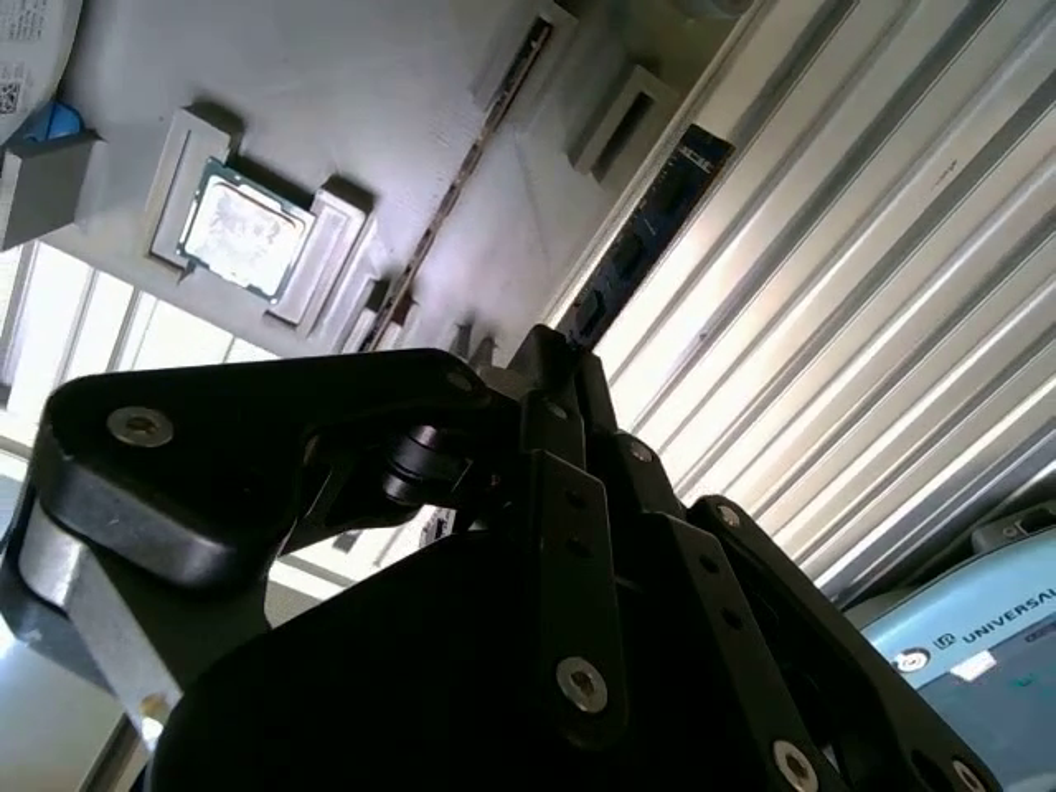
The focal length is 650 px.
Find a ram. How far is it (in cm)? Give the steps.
Pixel: (652, 223)
Endpoints: (576, 340), (713, 135)
Apparent size = sqrt((713 - 576)**2 + (340 - 135)**2) = 247 px
True size ~ 5.2 cm
Distance from the camera = focal length * true size / apparent size = 650 * 5.2 / 247 = 13.7 cm
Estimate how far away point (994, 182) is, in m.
0.232
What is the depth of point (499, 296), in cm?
24.6
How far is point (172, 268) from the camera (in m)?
0.226
